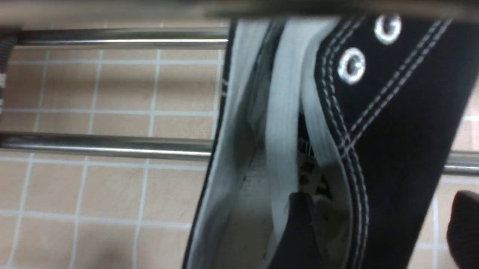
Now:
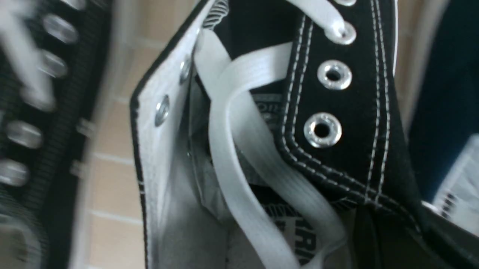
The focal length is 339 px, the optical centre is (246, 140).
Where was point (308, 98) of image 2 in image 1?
moved
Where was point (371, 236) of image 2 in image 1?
on the gripper
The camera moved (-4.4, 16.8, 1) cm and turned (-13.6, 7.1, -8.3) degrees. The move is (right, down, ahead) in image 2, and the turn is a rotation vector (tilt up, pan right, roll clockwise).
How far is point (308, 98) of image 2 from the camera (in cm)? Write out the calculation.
Same point in image 1: it moved, so can't triangulate
Depth by eye ≈ 9.2 cm
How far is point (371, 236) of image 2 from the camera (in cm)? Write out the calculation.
Same point in image 1: it moves with the camera, so can't triangulate
Depth by eye ≈ 8.4 cm
